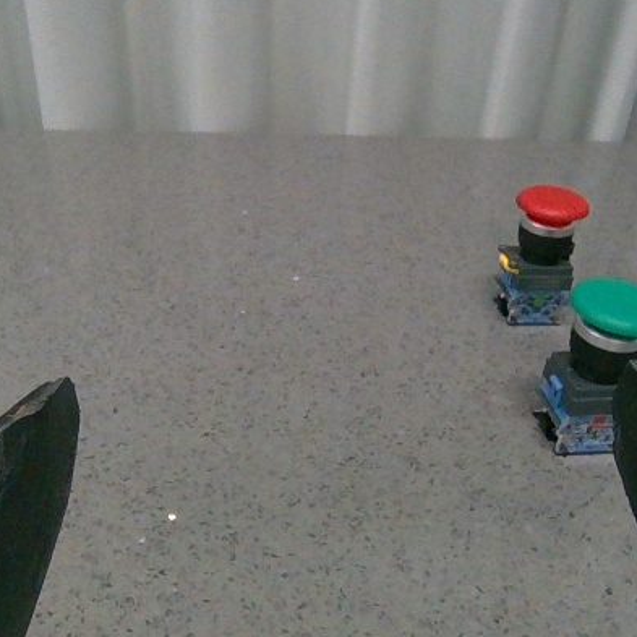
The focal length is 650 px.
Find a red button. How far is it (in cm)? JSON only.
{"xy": [551, 206], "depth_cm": 34.7}
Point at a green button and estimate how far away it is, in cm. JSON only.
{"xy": [616, 305], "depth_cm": 26.7}
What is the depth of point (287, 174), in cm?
58.3
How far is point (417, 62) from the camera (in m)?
0.651
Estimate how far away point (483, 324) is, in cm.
38.2
